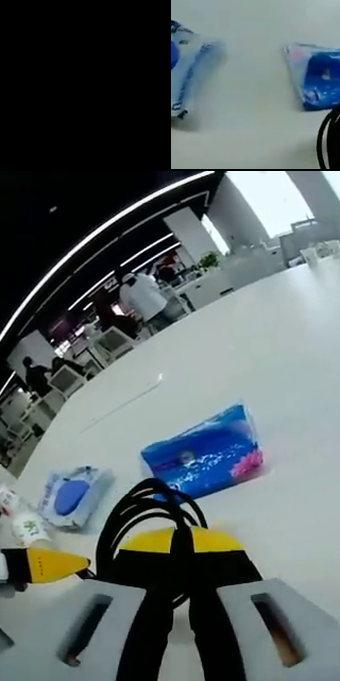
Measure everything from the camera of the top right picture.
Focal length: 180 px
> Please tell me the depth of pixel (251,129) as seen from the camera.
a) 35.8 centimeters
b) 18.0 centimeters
b
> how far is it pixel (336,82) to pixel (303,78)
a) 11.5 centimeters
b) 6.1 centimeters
b
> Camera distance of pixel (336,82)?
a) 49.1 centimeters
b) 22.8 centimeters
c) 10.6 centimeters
b
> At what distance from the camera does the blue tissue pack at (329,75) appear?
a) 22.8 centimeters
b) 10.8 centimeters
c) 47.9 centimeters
a
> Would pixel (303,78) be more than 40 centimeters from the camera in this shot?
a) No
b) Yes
a
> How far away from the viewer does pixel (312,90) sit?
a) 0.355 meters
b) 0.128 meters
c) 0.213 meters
c
